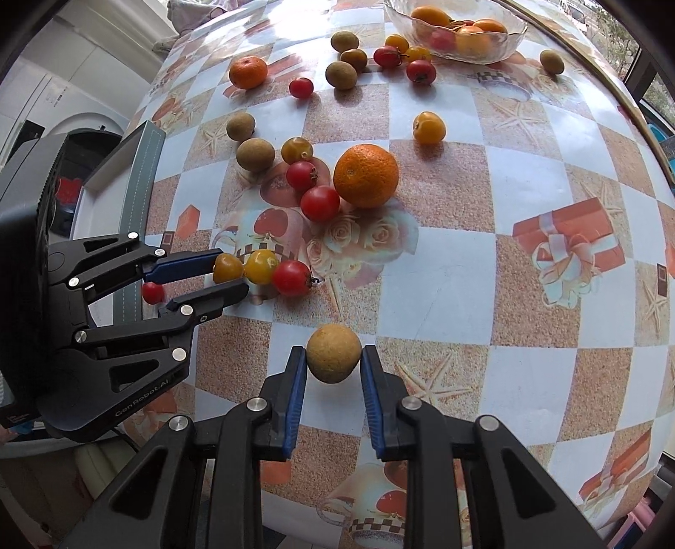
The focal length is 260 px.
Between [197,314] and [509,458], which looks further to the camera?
[197,314]

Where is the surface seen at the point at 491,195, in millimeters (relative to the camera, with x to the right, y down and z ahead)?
(93, -49, 134)

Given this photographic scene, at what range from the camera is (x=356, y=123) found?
0.166 meters

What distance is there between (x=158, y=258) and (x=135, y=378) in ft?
0.264

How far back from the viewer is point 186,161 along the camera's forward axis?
0.700ft

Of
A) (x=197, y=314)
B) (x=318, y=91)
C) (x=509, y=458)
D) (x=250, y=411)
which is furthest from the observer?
(x=318, y=91)

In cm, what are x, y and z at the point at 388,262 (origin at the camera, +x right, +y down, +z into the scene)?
(2.9, -0.7, 14.5)

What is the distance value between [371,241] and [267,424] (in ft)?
0.366

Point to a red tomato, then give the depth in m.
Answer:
(152, 293), 0.180 m

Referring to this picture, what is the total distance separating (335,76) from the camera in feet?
0.522

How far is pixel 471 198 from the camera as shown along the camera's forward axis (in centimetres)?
13.7

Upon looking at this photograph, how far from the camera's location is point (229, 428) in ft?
0.196

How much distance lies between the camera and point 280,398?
7.7cm

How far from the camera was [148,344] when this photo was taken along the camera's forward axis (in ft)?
0.325

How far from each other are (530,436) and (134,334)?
224 millimetres

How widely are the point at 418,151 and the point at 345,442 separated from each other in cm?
18.7

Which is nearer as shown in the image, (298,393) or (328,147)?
(298,393)

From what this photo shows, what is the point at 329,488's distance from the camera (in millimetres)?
126

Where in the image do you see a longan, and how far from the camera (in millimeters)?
(333, 354), 103 millimeters
